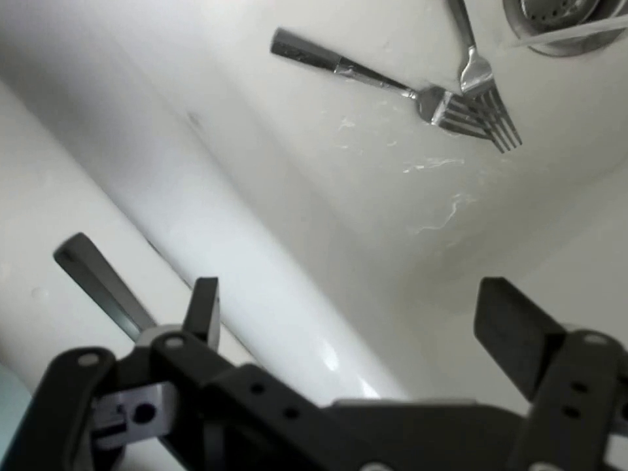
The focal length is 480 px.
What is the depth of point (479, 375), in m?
0.355
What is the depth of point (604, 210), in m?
0.378
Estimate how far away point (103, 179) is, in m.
0.203
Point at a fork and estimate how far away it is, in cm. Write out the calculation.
Position in the image: (479, 87)
Edges: (460, 82), (491, 69)
Size in the image = √((491 - 460)² + (82 - 69)²) = 34 px
True size ≈ 2.6 cm
Distance from the camera = focal length × true size / size in the image = 480 × 2.6 / 34 = 36.7 cm
